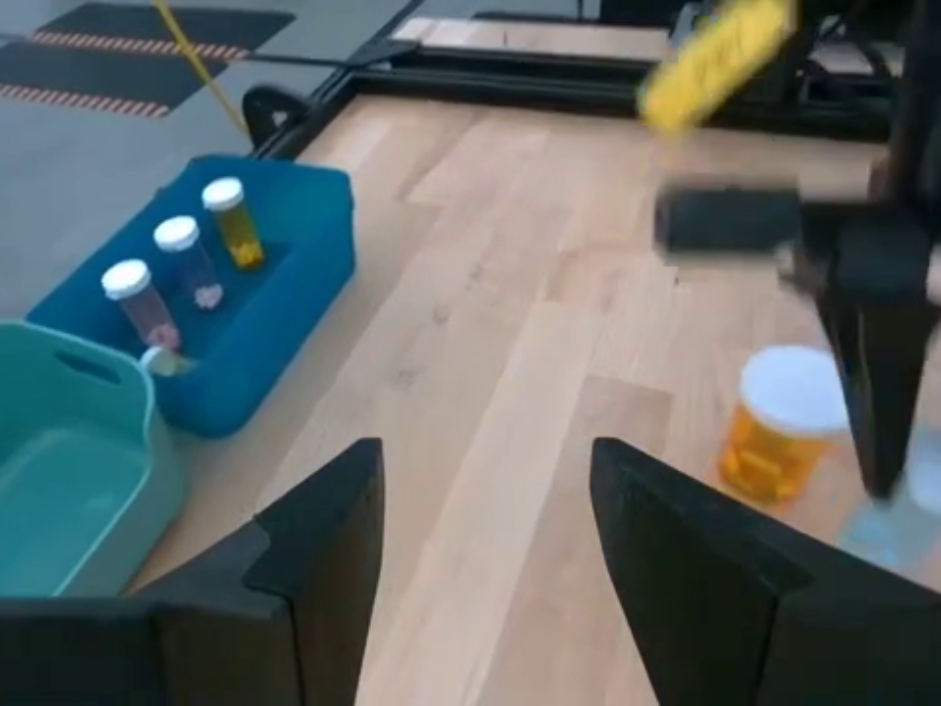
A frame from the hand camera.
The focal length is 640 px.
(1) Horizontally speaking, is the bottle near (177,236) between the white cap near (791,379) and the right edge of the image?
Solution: No.
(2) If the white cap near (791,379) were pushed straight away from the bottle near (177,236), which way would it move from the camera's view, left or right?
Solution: Right.
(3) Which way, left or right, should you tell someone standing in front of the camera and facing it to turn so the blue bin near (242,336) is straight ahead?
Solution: Right.
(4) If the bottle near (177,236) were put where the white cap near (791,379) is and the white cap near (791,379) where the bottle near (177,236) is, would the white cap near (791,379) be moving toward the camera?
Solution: No.
